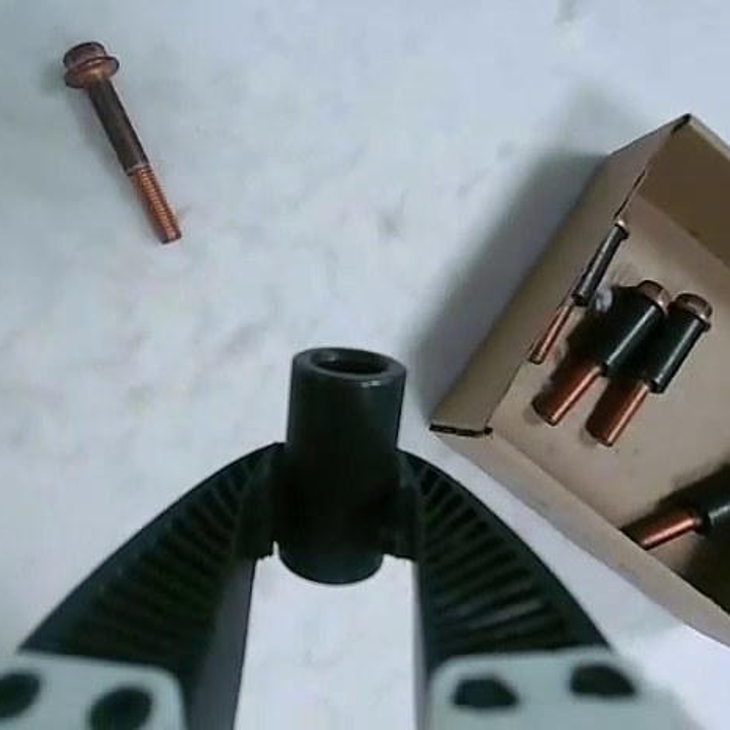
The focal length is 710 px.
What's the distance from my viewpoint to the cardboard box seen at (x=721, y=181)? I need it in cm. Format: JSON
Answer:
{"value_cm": 28.2}
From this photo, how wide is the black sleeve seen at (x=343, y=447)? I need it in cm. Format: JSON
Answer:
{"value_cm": 2.3}
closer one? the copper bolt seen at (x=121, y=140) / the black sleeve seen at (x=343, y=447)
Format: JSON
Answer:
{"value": "black sleeve"}
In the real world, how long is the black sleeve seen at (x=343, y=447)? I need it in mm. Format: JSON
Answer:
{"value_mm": 40}
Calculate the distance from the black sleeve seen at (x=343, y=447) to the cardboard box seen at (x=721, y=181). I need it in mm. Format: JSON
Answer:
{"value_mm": 238}
